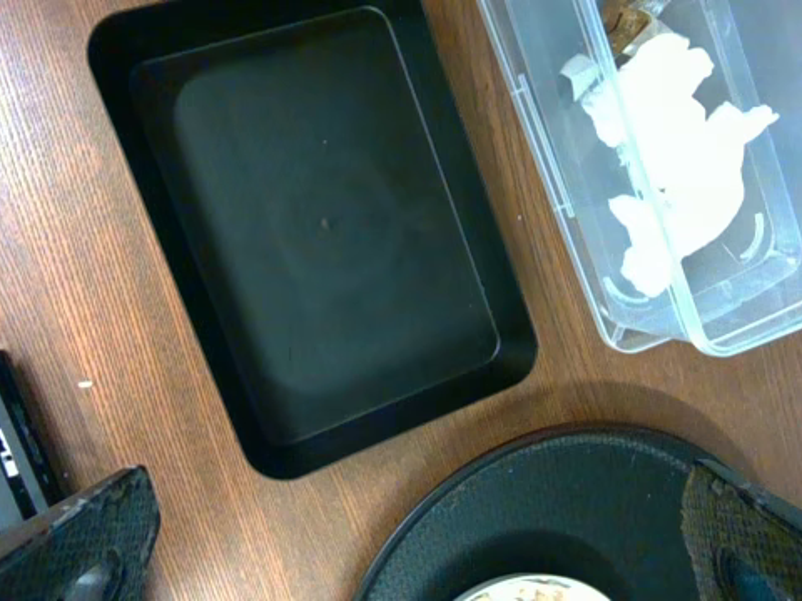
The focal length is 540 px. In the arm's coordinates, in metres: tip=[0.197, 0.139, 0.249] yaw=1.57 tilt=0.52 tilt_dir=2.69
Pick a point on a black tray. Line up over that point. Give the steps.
Black tray: pixel (279, 99)
Spot straight below the gripper: (324, 355)
Error right in the picture ≈ -0.029 m
Error up in the picture ≈ 0.161 m
Picture right, in the arm's axes = (cos(yaw), sin(yaw)) = (cos(1.57), sin(1.57)) = (0.001, 1.000)
Picture up, in the arm's axes = (-sin(yaw), cos(yaw)) = (-1.000, 0.001)
Move = error right × picture right + error up × picture up = -0.029 × (0.001, 1.000) + 0.161 × (-1.000, 0.001) = (-0.161, -0.029) m
Target = tip + move = (0.197, 0.139) + (-0.161, -0.029) = (0.036, 0.110) m
Length of the move = √((-0.161)² + (-0.029)²) = 0.164 m
Lined up already (within 0.02 m)? 0.164 ≥ 0.02, so no
